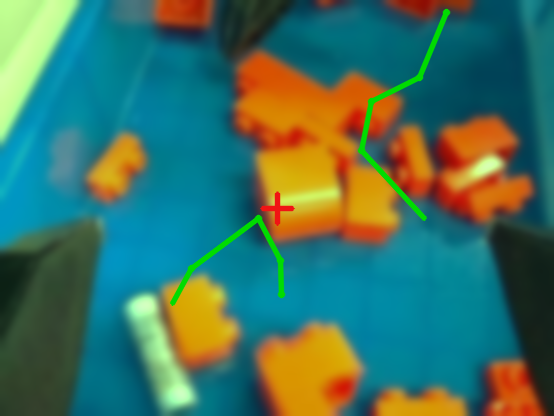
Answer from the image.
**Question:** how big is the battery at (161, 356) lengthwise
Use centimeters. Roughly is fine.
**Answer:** 5

